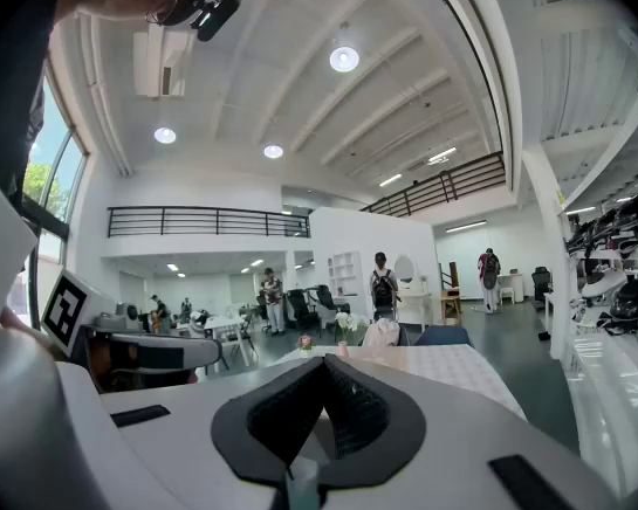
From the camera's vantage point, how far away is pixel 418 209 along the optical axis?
4606 millimetres

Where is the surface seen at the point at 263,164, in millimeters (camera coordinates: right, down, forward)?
(-1925, -3217, 5793)

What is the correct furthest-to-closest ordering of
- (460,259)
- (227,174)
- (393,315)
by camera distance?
(227,174)
(460,259)
(393,315)

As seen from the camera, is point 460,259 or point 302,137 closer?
point 460,259

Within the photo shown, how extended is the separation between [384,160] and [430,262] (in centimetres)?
541.6

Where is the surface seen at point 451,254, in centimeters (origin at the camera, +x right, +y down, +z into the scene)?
(396.1, -8.1, 457.5)

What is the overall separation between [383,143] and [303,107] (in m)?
3.073

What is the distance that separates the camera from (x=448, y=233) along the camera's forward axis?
4655 mm

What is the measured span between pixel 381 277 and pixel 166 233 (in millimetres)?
5350

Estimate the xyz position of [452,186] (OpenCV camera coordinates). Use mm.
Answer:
(3443, -1846, 3835)

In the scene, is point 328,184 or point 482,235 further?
point 328,184

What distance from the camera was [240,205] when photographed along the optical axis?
203.11 inches

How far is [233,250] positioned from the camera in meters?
4.778

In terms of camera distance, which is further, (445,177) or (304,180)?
(304,180)

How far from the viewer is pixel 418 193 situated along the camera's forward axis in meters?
4.713

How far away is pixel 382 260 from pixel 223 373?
313.7cm

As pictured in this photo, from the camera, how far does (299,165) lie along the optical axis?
253.96 inches

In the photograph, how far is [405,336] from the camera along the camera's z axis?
1.088m

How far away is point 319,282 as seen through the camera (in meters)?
5.554

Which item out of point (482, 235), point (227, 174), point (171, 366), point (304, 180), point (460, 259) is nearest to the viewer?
point (171, 366)

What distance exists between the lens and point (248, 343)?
3120mm

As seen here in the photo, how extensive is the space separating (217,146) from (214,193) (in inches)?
72.45

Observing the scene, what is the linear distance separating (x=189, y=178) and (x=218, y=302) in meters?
4.323
